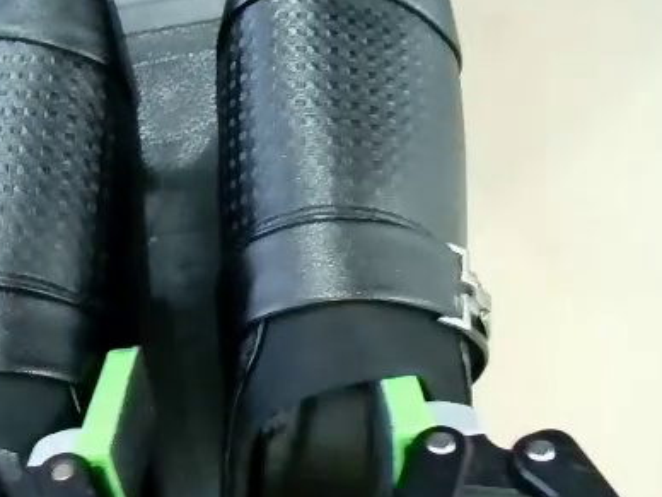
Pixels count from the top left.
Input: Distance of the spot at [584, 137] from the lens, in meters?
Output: I'd estimate 0.355 m.
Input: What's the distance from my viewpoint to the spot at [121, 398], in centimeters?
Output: Close to 11.7 cm.
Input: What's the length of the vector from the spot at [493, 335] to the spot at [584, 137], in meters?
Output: Around 0.132 m, point to point.
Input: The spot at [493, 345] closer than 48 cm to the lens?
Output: yes
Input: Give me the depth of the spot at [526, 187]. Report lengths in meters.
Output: Its depth is about 0.345 m.
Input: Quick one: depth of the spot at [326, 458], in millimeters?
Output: 131 mm from the camera.
